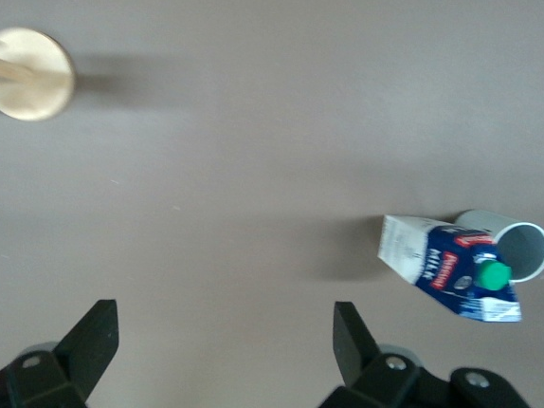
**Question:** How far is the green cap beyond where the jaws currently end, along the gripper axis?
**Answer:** about 215 millimeters

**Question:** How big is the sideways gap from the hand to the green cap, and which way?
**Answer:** right 267 millimeters

